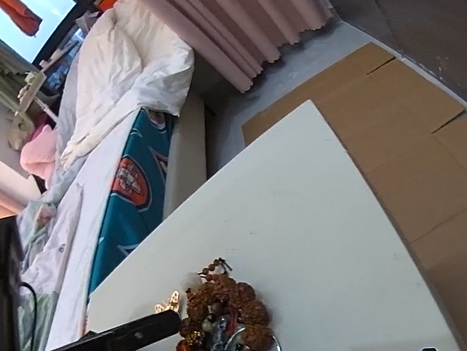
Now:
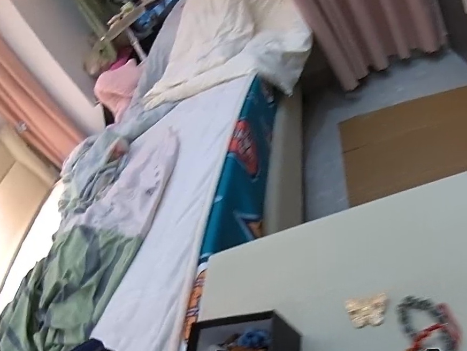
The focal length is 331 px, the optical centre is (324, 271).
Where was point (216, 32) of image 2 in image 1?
[109, 77]
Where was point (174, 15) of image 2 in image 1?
[73, 72]
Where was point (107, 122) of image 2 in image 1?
[41, 190]
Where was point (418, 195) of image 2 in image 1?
[217, 179]
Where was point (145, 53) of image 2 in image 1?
[56, 116]
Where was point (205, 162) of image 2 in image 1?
[95, 207]
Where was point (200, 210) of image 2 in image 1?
[88, 255]
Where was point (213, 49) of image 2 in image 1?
[107, 94]
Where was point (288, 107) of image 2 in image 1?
[184, 127]
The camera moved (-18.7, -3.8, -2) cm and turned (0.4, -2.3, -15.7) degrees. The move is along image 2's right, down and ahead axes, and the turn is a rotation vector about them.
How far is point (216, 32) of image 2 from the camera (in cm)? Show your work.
Same point in image 1: (109, 77)
Lens distortion: too large to triangulate
Estimated depth ~ 116.5 cm
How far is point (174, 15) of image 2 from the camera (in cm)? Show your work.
Same point in image 1: (73, 72)
Lens distortion: too large to triangulate
Estimated depth ~ 126.2 cm
